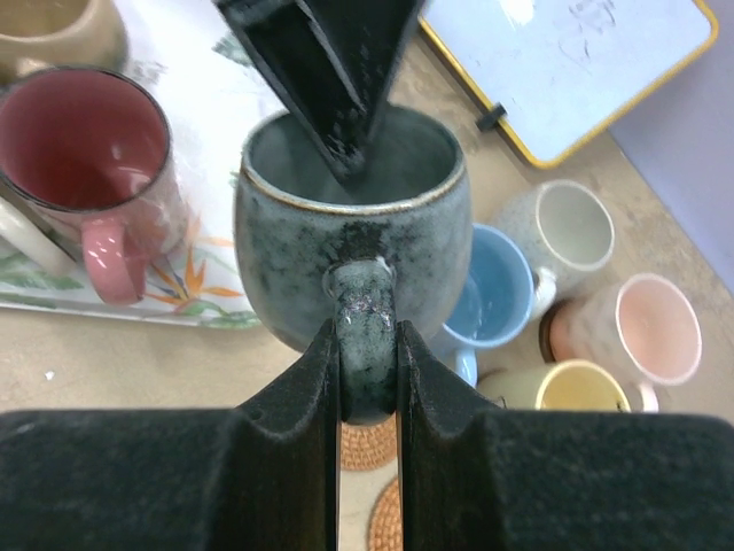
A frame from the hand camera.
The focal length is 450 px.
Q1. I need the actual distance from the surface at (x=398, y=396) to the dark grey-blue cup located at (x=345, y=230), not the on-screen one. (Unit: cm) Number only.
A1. 5.0

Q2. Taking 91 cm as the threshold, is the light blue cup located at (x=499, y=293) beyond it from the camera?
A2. No.

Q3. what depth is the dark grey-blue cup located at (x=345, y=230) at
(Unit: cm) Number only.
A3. 13.3

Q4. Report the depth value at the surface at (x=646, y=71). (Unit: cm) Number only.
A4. 43.5

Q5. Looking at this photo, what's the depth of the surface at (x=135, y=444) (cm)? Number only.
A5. 3.3

